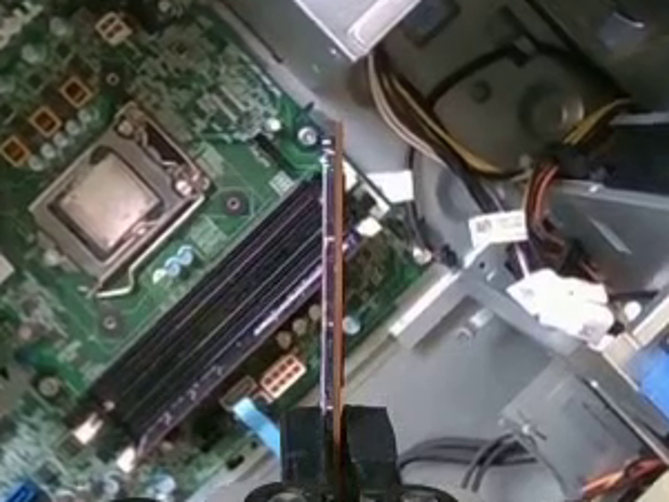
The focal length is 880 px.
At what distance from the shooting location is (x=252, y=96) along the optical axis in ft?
1.231

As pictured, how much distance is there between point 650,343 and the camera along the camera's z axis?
25.6cm

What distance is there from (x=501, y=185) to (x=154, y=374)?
0.565 ft

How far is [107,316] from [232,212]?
7.1 centimetres

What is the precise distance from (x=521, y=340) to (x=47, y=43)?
0.830ft

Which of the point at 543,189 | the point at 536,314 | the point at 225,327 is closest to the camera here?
the point at 536,314

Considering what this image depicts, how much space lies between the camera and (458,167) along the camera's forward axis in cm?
38.6

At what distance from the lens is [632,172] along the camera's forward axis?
0.989 feet

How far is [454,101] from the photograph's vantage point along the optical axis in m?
0.395

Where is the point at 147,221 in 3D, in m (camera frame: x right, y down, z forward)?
(-0.081, -0.013, 0.373)

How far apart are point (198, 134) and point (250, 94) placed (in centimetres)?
2.8

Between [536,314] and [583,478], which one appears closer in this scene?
[536,314]

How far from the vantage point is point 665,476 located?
0.853 ft

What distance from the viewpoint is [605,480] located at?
366 millimetres

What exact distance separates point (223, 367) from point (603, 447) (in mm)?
156

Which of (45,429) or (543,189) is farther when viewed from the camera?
(45,429)

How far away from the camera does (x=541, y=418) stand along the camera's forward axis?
363mm

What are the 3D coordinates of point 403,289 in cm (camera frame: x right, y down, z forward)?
(3.0, 1.6, 39.5)

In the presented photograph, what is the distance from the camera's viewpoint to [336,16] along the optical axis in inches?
9.26

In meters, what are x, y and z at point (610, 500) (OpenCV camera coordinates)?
(0.108, 0.098, 0.367)

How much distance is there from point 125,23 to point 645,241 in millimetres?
223

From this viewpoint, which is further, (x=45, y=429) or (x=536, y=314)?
(x=45, y=429)

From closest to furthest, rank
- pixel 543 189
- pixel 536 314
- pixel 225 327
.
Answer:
pixel 536 314 < pixel 543 189 < pixel 225 327
